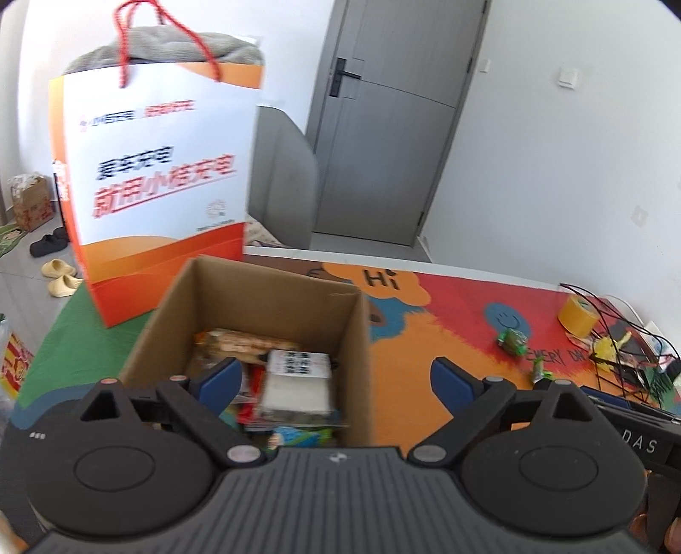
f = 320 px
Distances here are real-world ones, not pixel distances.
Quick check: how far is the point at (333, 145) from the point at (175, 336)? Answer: Just about 5.6 feet.
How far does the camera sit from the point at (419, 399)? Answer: It's roughly 1.0 feet from the lens.
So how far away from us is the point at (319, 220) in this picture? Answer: Its depth is about 6.6 feet.
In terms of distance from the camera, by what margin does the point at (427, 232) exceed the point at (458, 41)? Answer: 2.3 feet more distance.
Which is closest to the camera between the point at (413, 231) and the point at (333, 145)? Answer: That's the point at (333, 145).
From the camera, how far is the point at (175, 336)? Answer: Looks like 0.8 feet.
